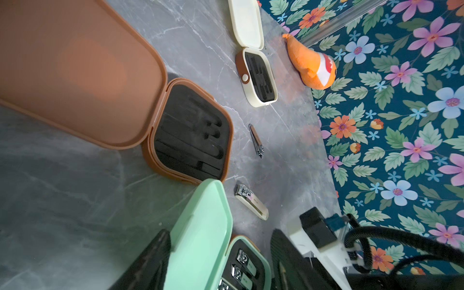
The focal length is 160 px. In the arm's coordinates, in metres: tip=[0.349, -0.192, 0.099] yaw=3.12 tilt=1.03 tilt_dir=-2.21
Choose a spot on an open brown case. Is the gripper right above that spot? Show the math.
Open brown case: pixel (75, 63)
Going straight down, the gripper lands at: (160, 223)
Gap right in the picture ≈ -0.085 m
Gap up in the picture ≈ 0.108 m
Picture right, in the arm's axes = (cos(yaw), sin(yaw)) = (cos(3.12), sin(3.12)) = (-1.000, 0.022)
Picture up, in the arm's axes = (-sin(yaw), cos(yaw)) = (-0.022, -1.000)
Move = gap right * picture right + gap up * picture up = -0.085 * (-1.000, 0.022) + 0.108 * (-0.022, -1.000) = (0.083, -0.110) m
Target = tip + move = (0.349, -0.192) + (0.083, -0.110) = (0.432, -0.302) m
Distance to move = sqrt(0.083^2 + (-0.110)^2) = 0.138 m
Lined up (within 0.02 m)? 0.138 >= 0.02, so no
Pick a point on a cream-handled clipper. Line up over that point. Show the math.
Cream-handled clipper: pixel (250, 201)
Going straight down, the gripper lands at: (160, 223)
Gap right in the picture ≈ 0.130 m
Gap up in the picture ≈ 0.019 m
Picture right, in the arm's axes = (cos(yaw), sin(yaw)) = (cos(3.12), sin(3.12)) = (-1.000, 0.022)
Picture up, in the arm's axes = (-sin(yaw), cos(yaw)) = (-0.022, -1.000)
Move = gap right * picture right + gap up * picture up = 0.130 * (-1.000, 0.022) + 0.019 * (-0.022, -1.000) = (-0.130, -0.016) m
Target = tip + move = (0.349, -0.192) + (-0.130, -0.016) = (0.219, -0.208) m
Distance to move = sqrt((-0.130)^2 + (-0.016)^2) = 0.131 m
Lined up to begin with (within 0.02 m)? 0.131 >= 0.02, so no
